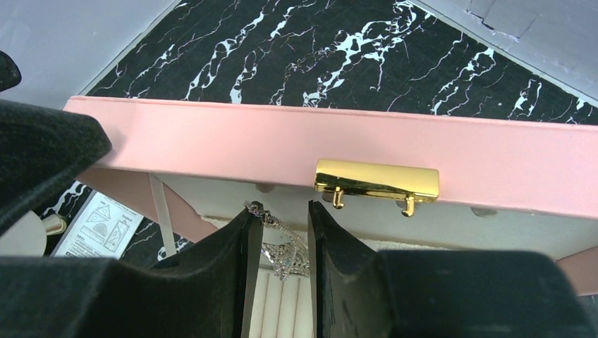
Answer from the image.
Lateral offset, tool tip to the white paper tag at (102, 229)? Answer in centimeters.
22.1 centimeters left to line up with the white paper tag at (102, 229).
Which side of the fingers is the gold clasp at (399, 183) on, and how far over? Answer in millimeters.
33 millimeters right, roughly.
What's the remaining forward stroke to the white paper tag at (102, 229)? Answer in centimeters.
Roughly 9.7 centimeters ahead of the tips.
